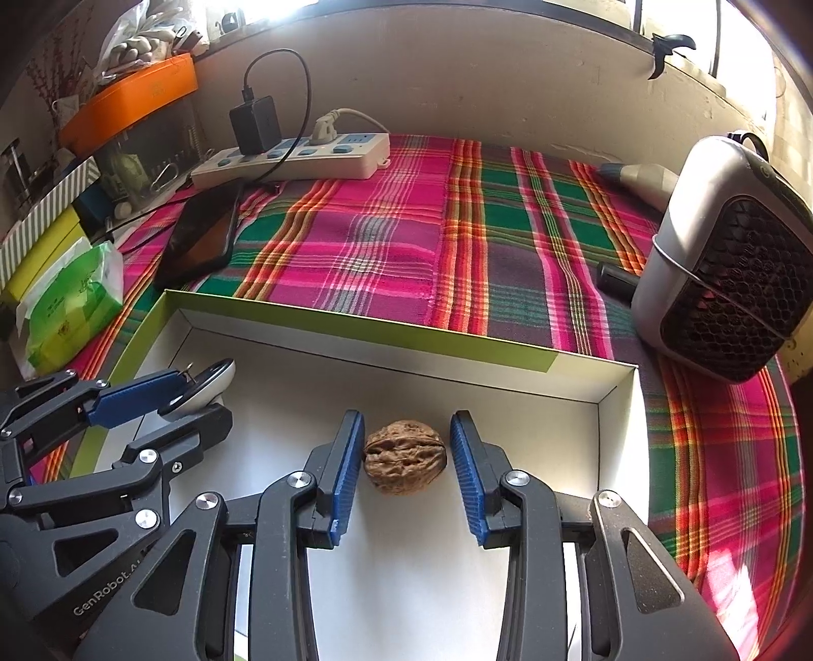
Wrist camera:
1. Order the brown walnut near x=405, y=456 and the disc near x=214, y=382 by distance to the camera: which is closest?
the brown walnut
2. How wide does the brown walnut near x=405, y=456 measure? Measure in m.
0.029 m
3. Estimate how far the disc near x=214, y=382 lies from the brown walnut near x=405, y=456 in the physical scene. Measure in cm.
8.9 cm
